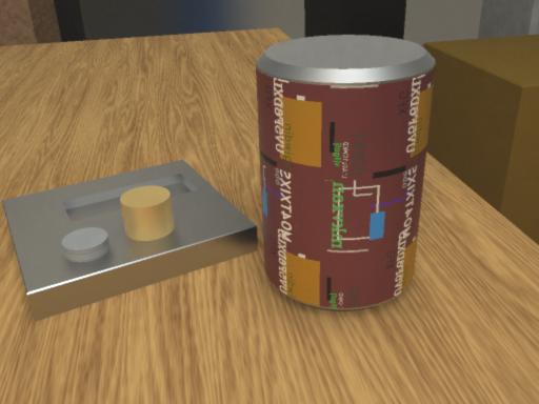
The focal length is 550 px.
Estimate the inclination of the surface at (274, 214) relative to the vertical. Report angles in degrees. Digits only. 0
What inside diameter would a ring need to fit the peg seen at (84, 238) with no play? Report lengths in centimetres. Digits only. 2.2
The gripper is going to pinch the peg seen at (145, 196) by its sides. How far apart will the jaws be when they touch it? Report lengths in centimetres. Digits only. 2.5
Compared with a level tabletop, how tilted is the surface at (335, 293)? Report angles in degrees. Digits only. 90
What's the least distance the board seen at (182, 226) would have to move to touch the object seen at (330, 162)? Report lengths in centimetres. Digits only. 0.9
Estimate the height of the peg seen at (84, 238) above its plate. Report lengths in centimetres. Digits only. 0.7
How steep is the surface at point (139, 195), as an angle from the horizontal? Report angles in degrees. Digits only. 0
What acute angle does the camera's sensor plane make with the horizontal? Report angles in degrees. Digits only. 63
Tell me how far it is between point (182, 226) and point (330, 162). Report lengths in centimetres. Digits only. 10.9
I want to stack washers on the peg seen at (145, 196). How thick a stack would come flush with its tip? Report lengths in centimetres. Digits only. 1.9
